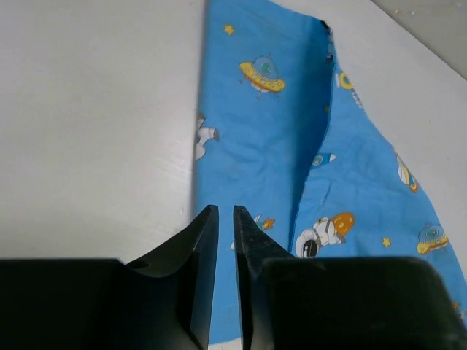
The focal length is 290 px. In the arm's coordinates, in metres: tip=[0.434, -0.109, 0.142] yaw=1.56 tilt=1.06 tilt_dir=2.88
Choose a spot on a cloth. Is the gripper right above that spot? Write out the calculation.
Cloth: at (290, 149)
Spot straight below the gripper: (174, 210)
Offset right in the image ~ 0.126 m
Offset up in the image ~ 0.068 m
Image right, in the arm's axes = (cos(yaw), sin(yaw)) = (cos(1.56), sin(1.56)) = (0.011, 1.000)
Image up, in the arm's axes = (-sin(yaw), cos(yaw)) = (-1.000, 0.011)
Move = offset right * image right + offset up * image up = 0.126 * (0.011, 1.000) + 0.068 * (-1.000, 0.011) = (-0.067, 0.127) m
Goal = tip + move = (0.434, -0.109) + (-0.067, 0.127) = (0.367, 0.018) m
Distance to move = sqrt((-0.067)**2 + 0.127**2) = 0.144 m
Lined up (within 0.02 m)? 0.144 >= 0.02, so no
